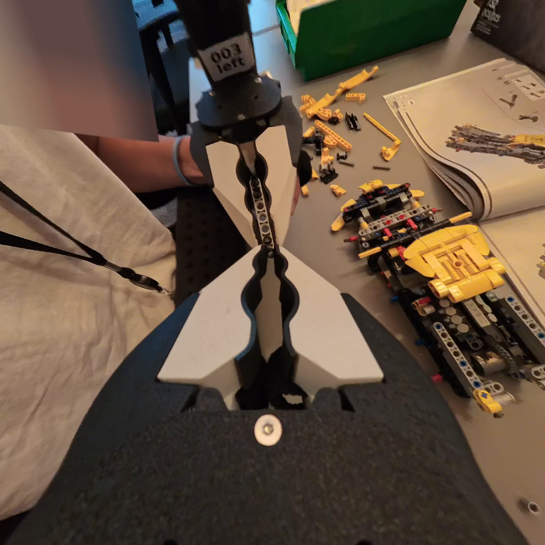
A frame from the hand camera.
less depth (the open instruction booklet at (486, 147) vs the light grey perforated beam at (262, 217)): the light grey perforated beam
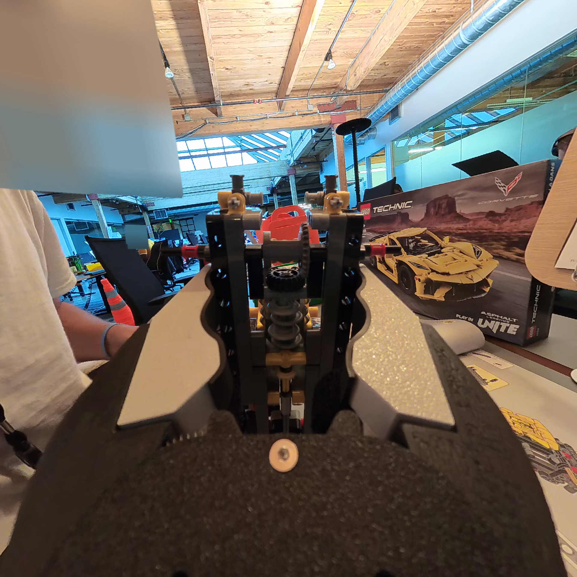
less depth (the set box at (453, 255) vs the spot at pixel (117, 298)): the set box at (453, 255)
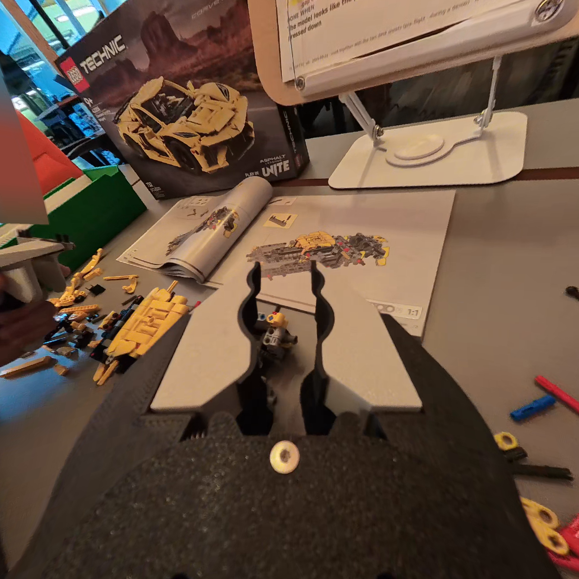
less depth (the white sheet stand at (432, 150) vs the yellow body panel assembly at (147, 325)): the yellow body panel assembly
